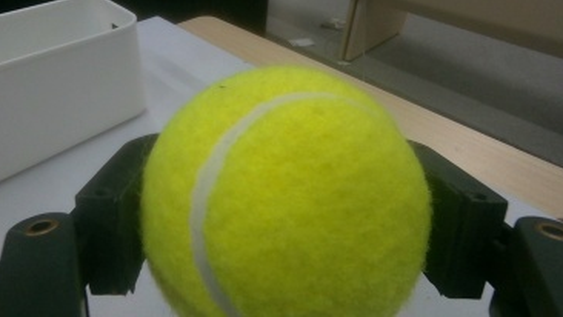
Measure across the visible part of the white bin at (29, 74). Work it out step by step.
Real size ≈ 13.2 cm
Opposite edges: (1, 15), (36, 162)
Size in pixels = sqrt((36 - 1)^2 + (162 - 15)^2) = 151 px
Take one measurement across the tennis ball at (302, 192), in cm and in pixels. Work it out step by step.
Real size ≈ 5.9 cm
Opposite edges: (143, 192), (426, 192)
Size in pixels = 426 - 143 = 283 px
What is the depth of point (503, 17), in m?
1.233
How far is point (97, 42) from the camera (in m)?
0.260
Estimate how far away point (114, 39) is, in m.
0.268
